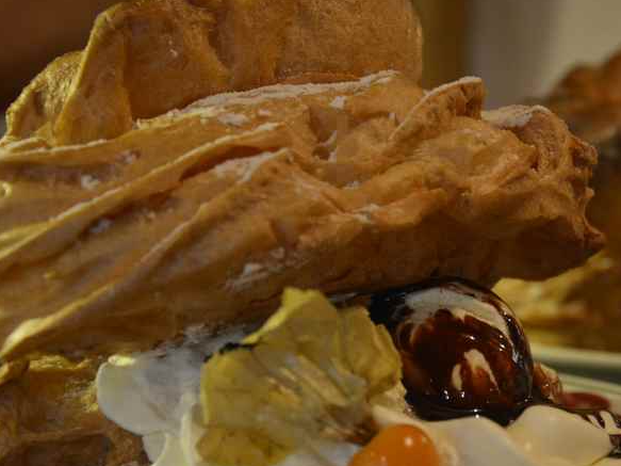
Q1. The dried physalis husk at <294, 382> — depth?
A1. roughly 0.340 m

